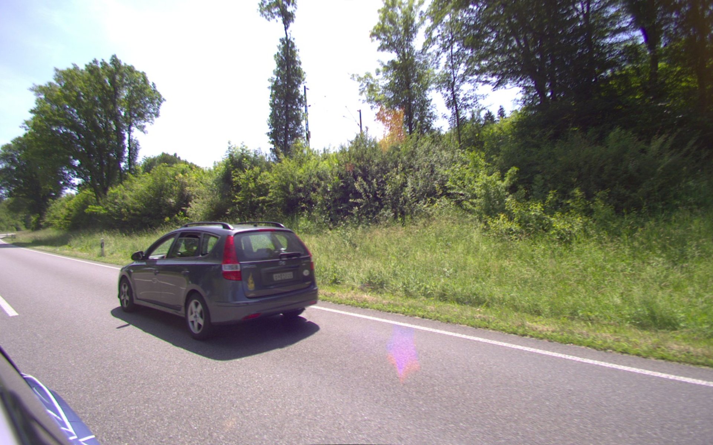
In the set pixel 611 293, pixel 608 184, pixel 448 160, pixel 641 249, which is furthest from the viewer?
pixel 448 160

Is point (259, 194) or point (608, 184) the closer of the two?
point (608, 184)

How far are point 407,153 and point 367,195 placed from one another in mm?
3413

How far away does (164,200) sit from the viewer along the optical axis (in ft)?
95.9

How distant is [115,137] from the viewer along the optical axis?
54937 millimetres

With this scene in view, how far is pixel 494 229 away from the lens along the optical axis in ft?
39.4

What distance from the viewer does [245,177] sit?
866 inches

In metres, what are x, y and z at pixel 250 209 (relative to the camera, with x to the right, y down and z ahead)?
(-5.98, -0.69, 22.05)

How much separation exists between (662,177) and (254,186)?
60.5 ft

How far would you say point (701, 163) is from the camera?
996 centimetres

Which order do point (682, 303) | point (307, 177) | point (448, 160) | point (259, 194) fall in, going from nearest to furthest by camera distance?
point (682, 303), point (448, 160), point (307, 177), point (259, 194)

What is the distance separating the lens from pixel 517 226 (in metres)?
10.9

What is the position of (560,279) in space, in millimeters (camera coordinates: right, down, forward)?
(3962, 1063, 7009)

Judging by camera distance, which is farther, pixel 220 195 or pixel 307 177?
pixel 220 195

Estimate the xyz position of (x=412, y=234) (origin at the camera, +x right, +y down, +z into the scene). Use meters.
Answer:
(2.19, 0.46, 13.22)

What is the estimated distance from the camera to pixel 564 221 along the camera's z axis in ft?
32.6

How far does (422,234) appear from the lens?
12.5 m

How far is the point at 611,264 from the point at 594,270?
407mm

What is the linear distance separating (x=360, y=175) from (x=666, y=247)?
11511 mm

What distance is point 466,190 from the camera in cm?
1485

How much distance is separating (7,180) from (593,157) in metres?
103

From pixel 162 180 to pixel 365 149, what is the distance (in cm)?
2048

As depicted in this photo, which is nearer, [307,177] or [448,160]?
[448,160]
